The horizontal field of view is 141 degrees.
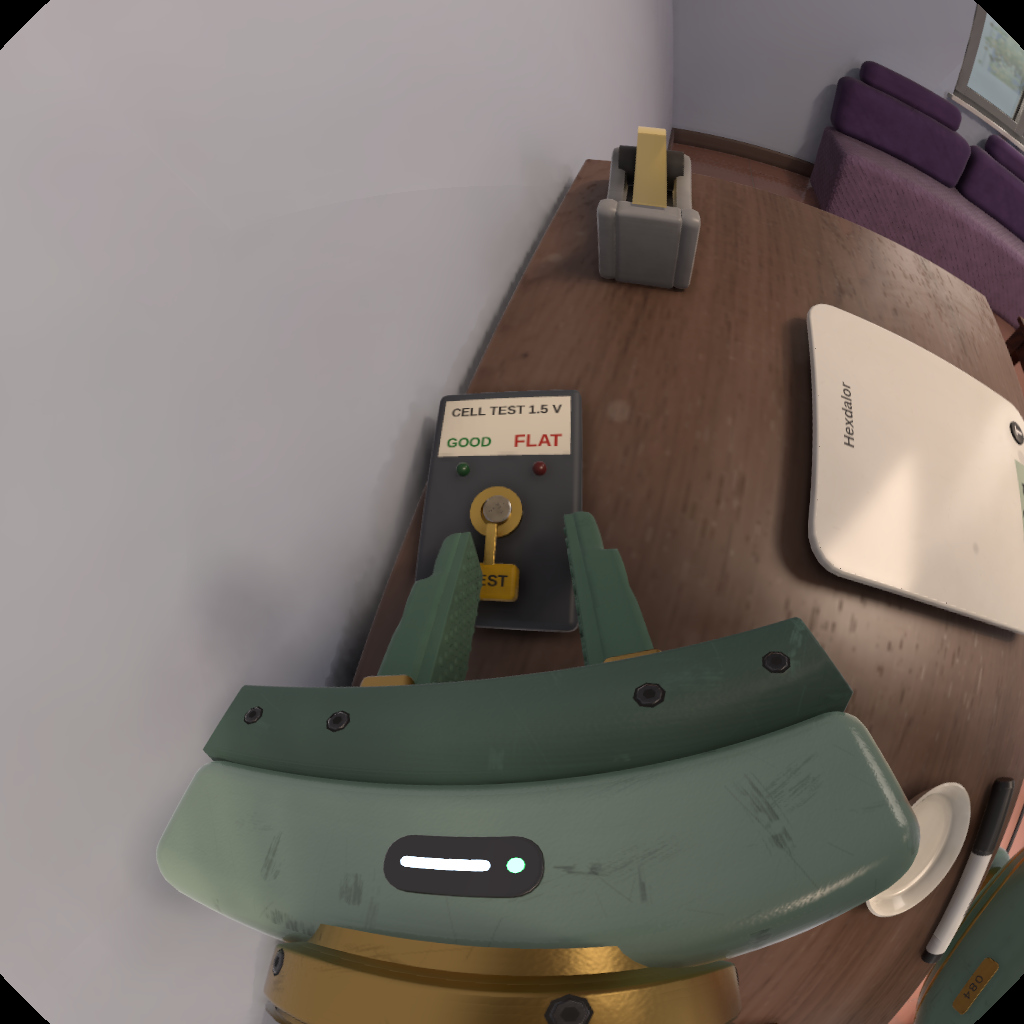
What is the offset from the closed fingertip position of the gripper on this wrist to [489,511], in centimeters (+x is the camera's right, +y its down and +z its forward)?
(-1.3, -1.3, 1.7)

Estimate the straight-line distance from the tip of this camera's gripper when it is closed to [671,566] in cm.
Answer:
7.1

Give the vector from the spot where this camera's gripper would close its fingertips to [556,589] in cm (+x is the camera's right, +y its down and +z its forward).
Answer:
(1.4, 1.8, 0.8)

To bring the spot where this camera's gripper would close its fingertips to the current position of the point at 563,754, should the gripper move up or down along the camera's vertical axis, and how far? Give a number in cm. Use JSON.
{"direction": "down", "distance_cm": 1.9}

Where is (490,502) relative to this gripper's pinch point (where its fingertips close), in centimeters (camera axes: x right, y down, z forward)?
(-1.2, -1.7, 1.8)

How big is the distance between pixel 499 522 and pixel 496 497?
11 mm

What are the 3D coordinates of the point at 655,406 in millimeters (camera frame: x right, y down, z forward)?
(73, -54, 199)

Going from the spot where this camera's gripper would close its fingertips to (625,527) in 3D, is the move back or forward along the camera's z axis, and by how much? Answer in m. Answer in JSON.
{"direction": "forward", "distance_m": 0.031}

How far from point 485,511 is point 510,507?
0.034ft

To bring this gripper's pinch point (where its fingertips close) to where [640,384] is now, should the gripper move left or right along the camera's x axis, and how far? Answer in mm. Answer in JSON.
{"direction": "right", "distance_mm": 64}

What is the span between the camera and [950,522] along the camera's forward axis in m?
0.131

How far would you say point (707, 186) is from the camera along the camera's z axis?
257 millimetres

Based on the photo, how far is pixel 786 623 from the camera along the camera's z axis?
0.058m

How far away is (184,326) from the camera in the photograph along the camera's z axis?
79 mm

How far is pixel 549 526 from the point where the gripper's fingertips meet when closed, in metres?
0.021

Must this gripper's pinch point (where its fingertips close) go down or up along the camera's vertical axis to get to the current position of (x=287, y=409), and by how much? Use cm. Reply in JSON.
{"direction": "up", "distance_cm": 4.8}

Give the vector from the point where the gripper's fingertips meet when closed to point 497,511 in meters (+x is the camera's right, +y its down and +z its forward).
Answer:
(-0.009, -0.013, 0.016)

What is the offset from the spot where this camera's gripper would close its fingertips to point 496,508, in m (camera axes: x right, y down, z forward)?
(-0.010, -0.014, 0.017)

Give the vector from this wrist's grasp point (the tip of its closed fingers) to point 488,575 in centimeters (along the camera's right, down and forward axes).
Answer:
(-1.3, 1.2, 0.6)
